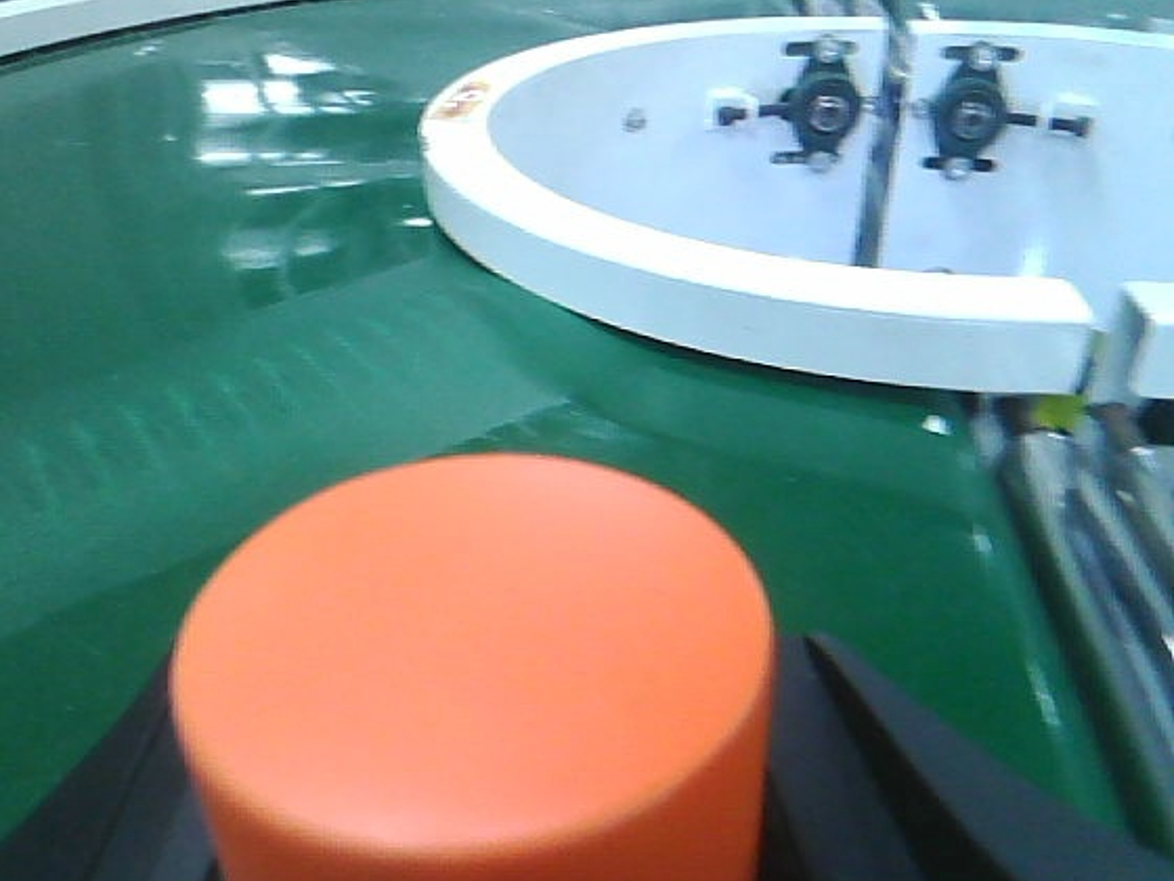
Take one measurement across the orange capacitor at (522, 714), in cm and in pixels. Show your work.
Real size ≈ 4.2 cm
Edge pixels: (177, 714), (766, 714)
Apparent size = 766 - 177 = 589 px
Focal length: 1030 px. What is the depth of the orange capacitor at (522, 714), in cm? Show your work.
Depth = focal length · real size / apparent size = 1030 · 4.2 / 589 = 7.3 cm
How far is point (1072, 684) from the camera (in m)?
0.285
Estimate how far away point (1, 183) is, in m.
0.661
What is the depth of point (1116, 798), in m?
0.254
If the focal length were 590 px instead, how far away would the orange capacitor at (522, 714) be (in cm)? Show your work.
Depth = focal length · real size / apparent size = 590 · 4.2 / 589 = 4.2 cm
